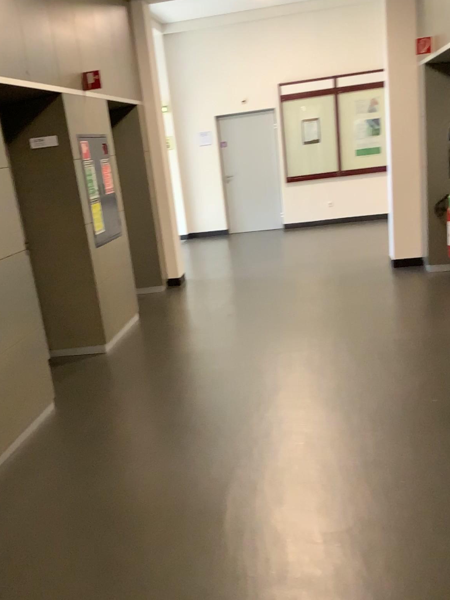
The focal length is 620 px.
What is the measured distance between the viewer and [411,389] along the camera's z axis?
379 centimetres

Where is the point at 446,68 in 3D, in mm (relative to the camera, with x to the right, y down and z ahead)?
(1756, -1838, 4996)

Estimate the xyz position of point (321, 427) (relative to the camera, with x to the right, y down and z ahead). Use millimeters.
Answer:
(540, 714, 3437)

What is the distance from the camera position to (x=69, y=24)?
4916 mm

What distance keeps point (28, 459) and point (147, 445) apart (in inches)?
26.6

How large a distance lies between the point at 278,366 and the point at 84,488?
179 centimetres

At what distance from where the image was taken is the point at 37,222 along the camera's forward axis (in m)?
4.85

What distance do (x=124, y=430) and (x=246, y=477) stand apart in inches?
37.9

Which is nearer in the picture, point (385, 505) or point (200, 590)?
point (200, 590)

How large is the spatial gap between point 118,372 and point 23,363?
0.94 metres

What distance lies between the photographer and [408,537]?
245cm

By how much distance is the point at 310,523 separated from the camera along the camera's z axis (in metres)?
2.60

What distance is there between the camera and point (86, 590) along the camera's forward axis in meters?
2.31

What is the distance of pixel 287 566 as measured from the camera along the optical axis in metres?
2.34

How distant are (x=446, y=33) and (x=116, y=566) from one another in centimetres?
425

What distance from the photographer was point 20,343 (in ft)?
12.4

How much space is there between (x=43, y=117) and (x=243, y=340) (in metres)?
2.34

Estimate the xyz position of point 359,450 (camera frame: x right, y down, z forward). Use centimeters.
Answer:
(69, 77, 315)

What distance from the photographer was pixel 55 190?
486 centimetres
